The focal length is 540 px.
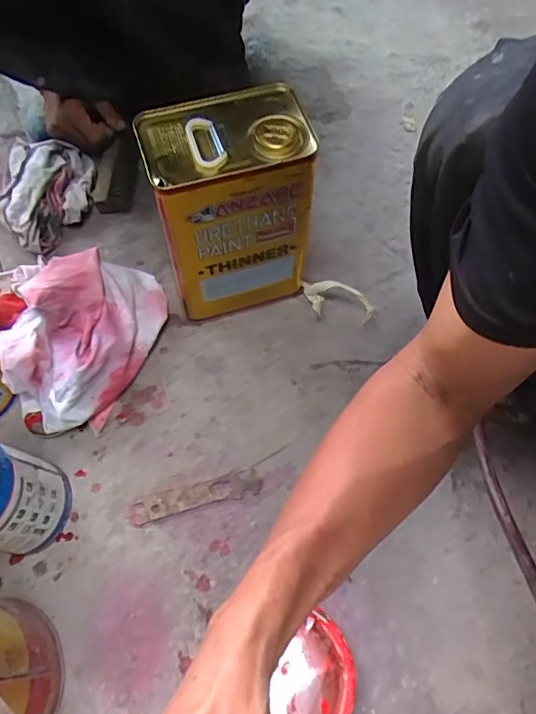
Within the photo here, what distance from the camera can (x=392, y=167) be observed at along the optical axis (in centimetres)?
80.7

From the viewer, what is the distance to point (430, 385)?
0.365m

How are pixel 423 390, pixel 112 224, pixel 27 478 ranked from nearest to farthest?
pixel 423 390 < pixel 27 478 < pixel 112 224

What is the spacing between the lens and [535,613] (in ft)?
1.853

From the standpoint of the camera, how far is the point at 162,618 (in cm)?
55.8

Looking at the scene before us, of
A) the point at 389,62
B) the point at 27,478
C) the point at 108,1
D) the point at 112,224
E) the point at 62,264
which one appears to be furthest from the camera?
the point at 389,62

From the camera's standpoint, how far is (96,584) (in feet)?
1.869

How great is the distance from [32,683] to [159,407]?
29.8 centimetres

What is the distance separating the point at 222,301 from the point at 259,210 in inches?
6.16

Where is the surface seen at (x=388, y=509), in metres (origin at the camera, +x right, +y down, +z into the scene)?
(0.077, 0.098, 0.344)

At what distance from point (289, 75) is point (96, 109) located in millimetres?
354

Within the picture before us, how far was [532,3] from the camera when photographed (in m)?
0.910

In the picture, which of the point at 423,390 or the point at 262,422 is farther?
the point at 262,422

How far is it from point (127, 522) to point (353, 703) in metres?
0.291

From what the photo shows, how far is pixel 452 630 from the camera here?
1.829ft

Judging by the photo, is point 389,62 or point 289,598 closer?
point 289,598

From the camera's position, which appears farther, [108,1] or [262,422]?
[262,422]

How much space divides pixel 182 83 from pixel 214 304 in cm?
28.2

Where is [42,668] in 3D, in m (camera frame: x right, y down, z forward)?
(-0.212, 0.292, 0.505)

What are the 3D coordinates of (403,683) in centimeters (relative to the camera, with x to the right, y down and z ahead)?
(13.5, 32.5, 53.5)

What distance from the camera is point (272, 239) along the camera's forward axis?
23.72 inches

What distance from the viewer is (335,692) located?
0.523 m

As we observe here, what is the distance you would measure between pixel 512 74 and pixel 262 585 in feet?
1.024
